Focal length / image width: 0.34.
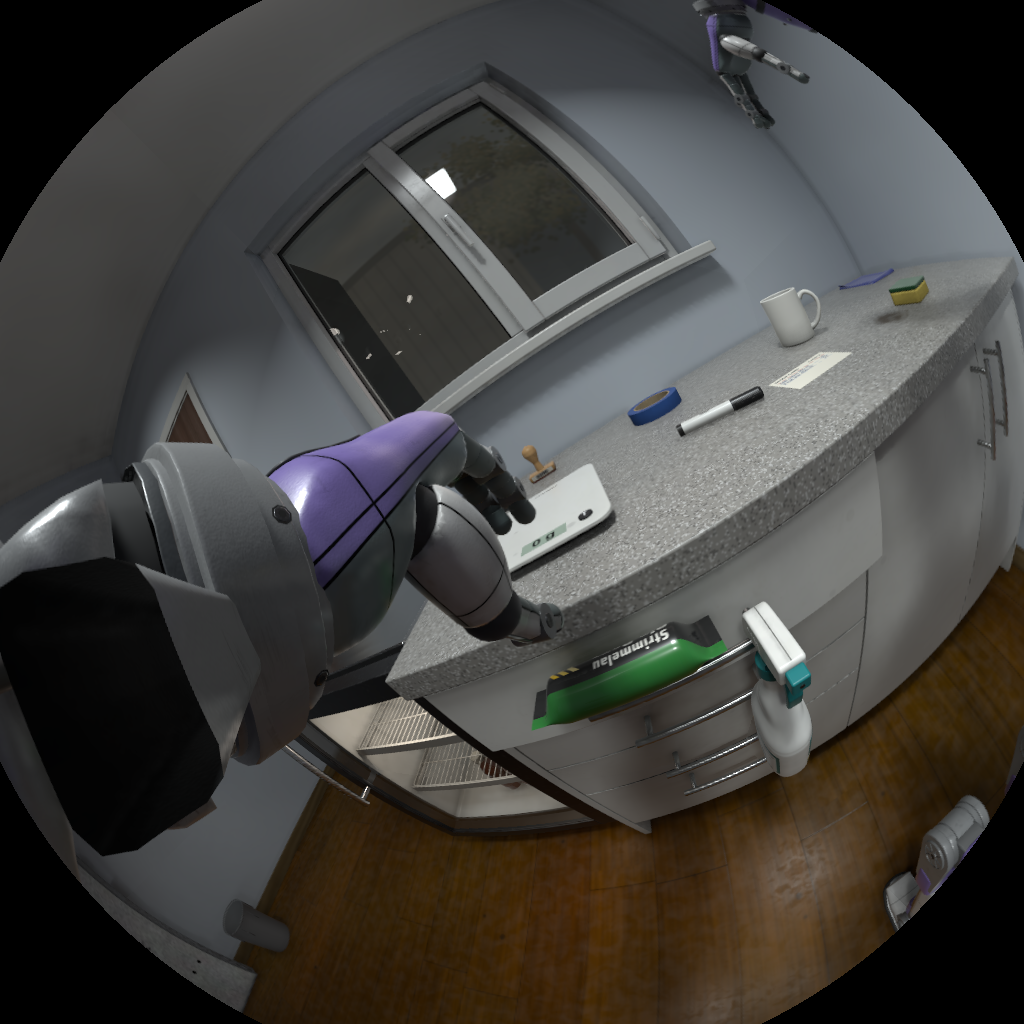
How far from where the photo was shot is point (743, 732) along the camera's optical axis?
392 millimetres

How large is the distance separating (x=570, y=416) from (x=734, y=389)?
429 mm

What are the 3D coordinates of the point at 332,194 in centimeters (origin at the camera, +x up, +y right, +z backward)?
(108.4, -61.3, -69.4)

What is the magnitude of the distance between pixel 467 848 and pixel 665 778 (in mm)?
929

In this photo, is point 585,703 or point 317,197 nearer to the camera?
point 585,703

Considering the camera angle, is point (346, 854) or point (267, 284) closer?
point (267, 284)

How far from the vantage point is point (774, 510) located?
0.226 metres

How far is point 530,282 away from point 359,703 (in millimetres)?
2648

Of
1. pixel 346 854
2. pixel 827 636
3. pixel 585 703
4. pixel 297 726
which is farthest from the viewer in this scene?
pixel 346 854

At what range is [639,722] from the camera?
388 mm

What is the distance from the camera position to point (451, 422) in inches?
5.08

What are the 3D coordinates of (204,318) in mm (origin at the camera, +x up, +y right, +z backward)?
(738, -1172, -779)

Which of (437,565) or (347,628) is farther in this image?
(437,565)

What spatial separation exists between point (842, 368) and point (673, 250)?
2.260 feet

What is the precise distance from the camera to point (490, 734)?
0.375m

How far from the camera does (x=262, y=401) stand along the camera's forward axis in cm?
88.3

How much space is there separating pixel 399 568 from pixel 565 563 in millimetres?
283

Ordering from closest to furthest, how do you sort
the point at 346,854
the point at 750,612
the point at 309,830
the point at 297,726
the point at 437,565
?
the point at 297,726, the point at 437,565, the point at 750,612, the point at 346,854, the point at 309,830

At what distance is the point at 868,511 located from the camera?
21.5cm

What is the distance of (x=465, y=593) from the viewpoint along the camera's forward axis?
96mm

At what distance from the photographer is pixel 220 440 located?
37.26 inches

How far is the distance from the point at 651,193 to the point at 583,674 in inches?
41.19

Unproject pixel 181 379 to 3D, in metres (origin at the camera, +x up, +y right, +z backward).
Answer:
(0.553, -1.378, -0.877)
